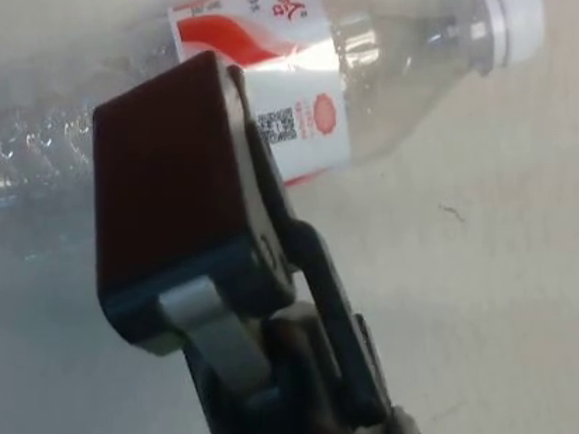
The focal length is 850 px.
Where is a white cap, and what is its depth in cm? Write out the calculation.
Location: (517, 38)
Edges: (492, 24), (544, 13)
Size in the image = √((544 − 492)² + (24 − 13)²) = 53 px
Actual size ≈ 1.7 cm
Distance from the camera = focal length × actual size ÷ size in the image = 850 × 1.7 ÷ 53 = 27.3 cm
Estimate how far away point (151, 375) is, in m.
0.428
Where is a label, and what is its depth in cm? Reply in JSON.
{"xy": [271, 28], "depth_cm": 27.3}
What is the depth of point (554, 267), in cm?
40.8
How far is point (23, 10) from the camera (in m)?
0.309
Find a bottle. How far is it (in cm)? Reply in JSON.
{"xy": [346, 61], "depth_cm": 27.4}
